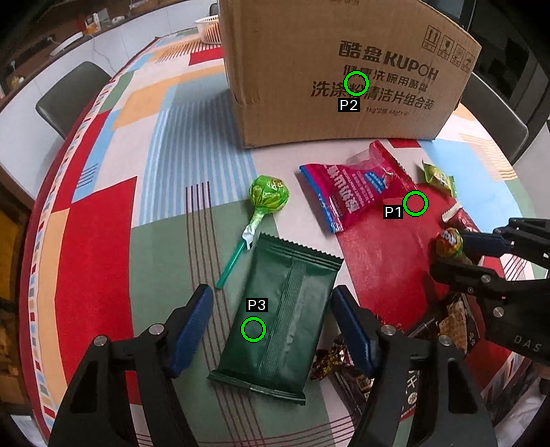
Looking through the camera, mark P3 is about 102 mm away.
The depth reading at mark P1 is 149 mm.
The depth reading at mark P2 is 115 mm.
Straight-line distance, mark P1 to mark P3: 158 mm.
